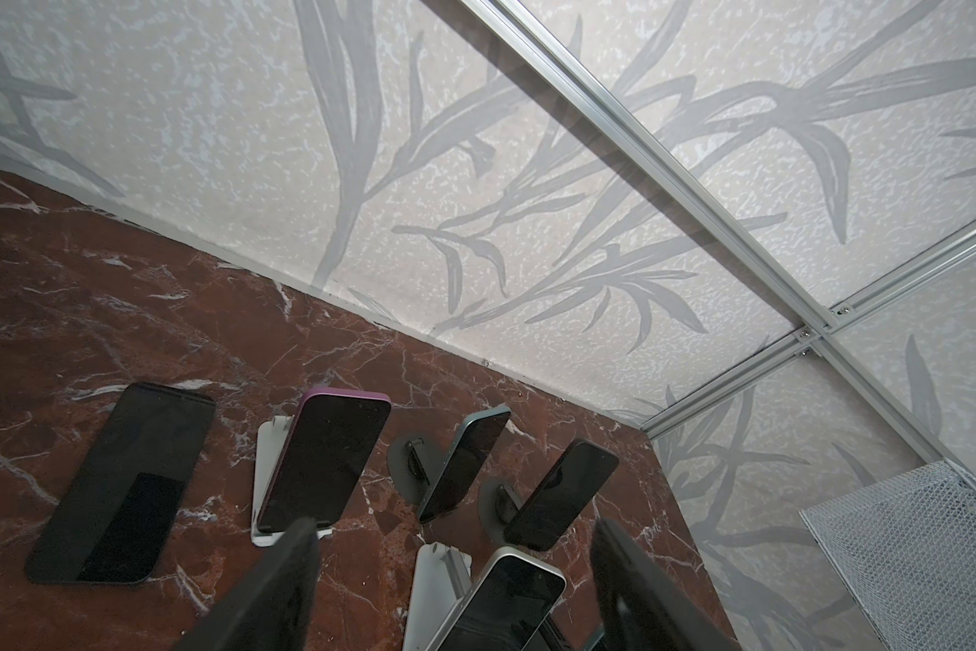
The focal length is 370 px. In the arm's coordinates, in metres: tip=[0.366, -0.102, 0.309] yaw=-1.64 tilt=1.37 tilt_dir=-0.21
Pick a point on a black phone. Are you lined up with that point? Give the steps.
Black phone: pixel (123, 487)
Going straight down, the gripper lands: below the image
Offset right in the image ≈ -0.114 m
Offset up in the image ≈ 0.109 m
Image right, in the arm's axes = (cos(yaw), sin(yaw)) = (cos(-1.64), sin(-1.64)) = (-0.069, -0.998)
Image up, in the arm's axes = (-sin(yaw), cos(yaw)) = (0.998, -0.069)
Move = offset right × image right + offset up × image up = -0.114 × (-0.069, -0.998) + 0.109 × (0.998, -0.069) = (0.117, 0.106) m
New position = tip + move = (0.366, -0.102) + (0.117, 0.106) = (0.483, 0.004) m
Length of the move = √(0.117² + 0.106²) = 0.158 m
Lined up (within 0.02 m)? 0.158 ≥ 0.02, so no
